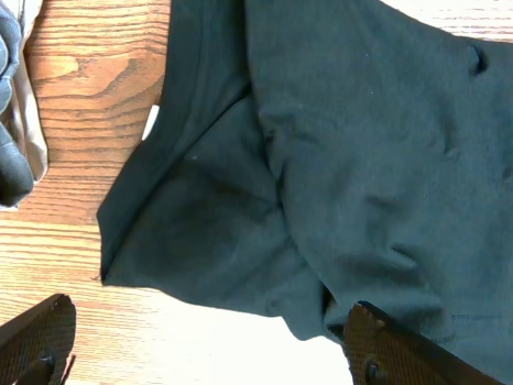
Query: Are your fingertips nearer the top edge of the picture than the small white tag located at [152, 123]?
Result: No.
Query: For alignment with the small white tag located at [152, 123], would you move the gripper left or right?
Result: Easy: left.
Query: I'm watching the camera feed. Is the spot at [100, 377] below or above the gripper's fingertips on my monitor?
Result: The spot at [100, 377] appears below the gripper's fingertips in the photo.
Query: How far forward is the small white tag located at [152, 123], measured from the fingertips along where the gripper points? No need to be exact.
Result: The small white tag located at [152, 123]: 0.17 m.
